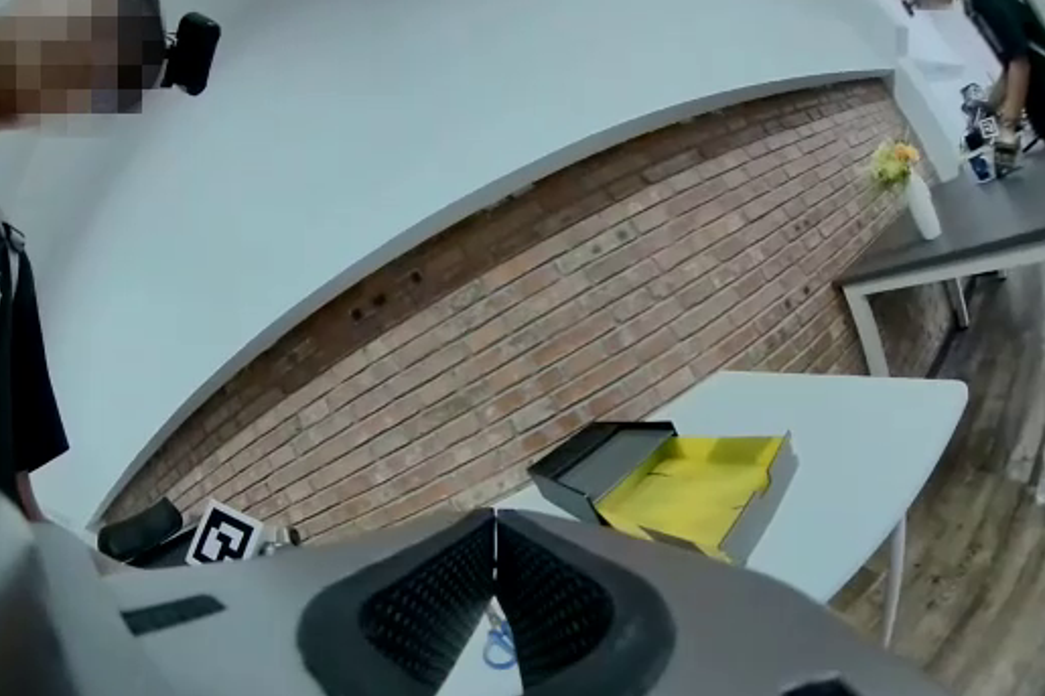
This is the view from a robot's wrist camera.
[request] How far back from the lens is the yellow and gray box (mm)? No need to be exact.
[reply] about 338 mm
